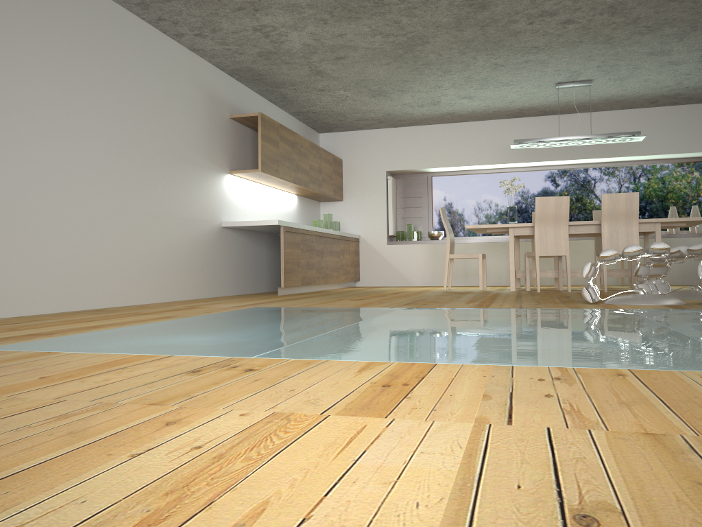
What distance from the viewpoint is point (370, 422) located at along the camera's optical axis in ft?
3.59

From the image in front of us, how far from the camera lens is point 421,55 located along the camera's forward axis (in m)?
6.22

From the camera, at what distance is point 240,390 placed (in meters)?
1.41

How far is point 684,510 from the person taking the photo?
0.68 m

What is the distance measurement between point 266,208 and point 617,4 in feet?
14.7

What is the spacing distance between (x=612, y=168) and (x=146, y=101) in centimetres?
669

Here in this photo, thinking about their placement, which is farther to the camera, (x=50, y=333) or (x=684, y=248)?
(x=684, y=248)

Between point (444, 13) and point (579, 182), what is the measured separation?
4750 millimetres

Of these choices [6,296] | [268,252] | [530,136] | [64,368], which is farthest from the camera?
[530,136]

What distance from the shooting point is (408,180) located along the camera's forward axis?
969 cm

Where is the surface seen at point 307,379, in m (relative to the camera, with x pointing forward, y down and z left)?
(1.52, 0.34, 0.11)

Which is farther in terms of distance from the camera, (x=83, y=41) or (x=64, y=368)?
(x=83, y=41)

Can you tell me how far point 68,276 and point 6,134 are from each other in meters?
1.06

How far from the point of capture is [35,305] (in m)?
4.03

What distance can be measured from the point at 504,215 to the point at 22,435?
28.9 feet

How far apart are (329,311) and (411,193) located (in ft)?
19.4

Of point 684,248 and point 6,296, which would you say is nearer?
point 6,296

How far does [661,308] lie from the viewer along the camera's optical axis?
12.6ft

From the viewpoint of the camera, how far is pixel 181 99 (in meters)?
5.81

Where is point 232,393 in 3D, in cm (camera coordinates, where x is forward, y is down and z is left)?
(137, 33, 27)

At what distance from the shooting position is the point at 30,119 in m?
4.03

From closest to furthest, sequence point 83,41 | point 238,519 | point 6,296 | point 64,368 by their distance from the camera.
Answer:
point 238,519, point 64,368, point 6,296, point 83,41

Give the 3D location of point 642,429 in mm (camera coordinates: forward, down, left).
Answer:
(1024, 310, -490)
